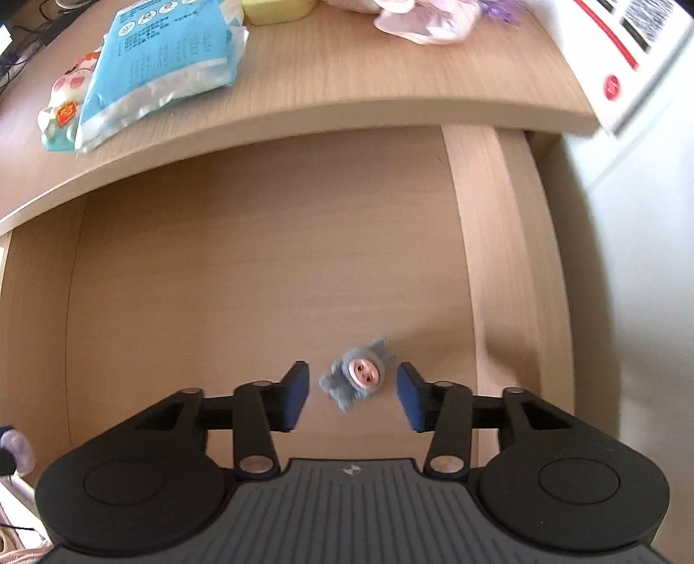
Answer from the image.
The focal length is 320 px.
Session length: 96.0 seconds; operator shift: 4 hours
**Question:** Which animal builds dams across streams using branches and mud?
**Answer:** Beavers build dams across streams using branches and mud.

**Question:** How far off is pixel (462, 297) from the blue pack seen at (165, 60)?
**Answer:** 20.8 cm.

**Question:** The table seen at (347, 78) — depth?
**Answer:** 11.1 cm.

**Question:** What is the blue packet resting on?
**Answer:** The upper wooden surface

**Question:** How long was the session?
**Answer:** 96.0 seconds

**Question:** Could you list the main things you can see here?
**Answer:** I can see a black gripper, a small grey fuzzy toy, a blue packet, a yellowish item, some pinkish crinkled material and wooden furniture.

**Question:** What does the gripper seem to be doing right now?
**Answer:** It seems to be either reaching for a small grey fuzzy toy or having just let go of it.

